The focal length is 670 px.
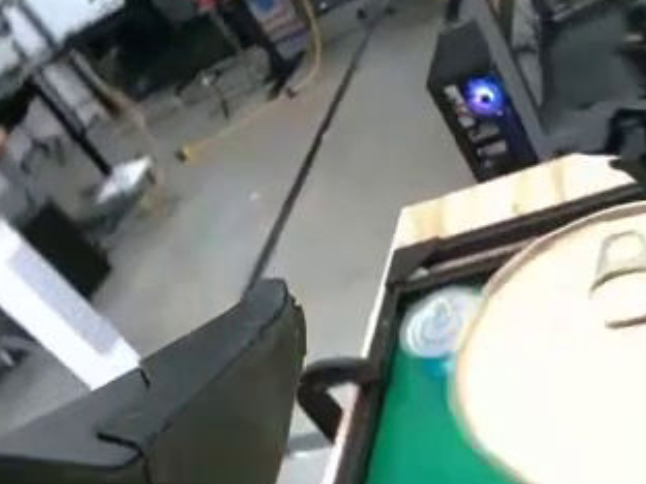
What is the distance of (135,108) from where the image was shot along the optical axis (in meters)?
5.05

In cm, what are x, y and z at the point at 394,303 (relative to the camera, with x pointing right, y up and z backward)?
(7.9, -6.6, -72.9)

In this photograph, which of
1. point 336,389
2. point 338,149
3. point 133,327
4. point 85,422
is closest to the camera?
point 85,422

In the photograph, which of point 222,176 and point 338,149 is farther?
point 222,176

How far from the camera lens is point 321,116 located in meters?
3.99

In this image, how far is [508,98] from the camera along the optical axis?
2.09 meters

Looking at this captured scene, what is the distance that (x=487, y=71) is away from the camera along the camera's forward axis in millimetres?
2097

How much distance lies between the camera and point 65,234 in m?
3.62

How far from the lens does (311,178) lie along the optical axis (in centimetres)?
336.3

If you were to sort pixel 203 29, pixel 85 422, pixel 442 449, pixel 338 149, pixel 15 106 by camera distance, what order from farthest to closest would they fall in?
pixel 203 29 → pixel 15 106 → pixel 338 149 → pixel 442 449 → pixel 85 422

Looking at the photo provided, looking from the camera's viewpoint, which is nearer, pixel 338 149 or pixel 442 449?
pixel 442 449

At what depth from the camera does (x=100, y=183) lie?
4567mm

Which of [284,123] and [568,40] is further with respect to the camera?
[284,123]

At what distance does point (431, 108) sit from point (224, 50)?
2063mm

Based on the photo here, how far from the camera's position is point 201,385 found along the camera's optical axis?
0.243 ft

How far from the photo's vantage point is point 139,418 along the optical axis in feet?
0.22

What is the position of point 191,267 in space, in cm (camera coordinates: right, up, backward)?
(-60.2, -11.7, -330.1)

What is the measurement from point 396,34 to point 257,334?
4.67m

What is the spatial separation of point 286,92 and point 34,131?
1680 mm

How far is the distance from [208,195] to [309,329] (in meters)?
1.76

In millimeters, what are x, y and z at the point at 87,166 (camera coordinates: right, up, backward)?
(-1555, 517, -4775)

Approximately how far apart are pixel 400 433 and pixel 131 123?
487.0cm

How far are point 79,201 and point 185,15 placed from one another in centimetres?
137.9
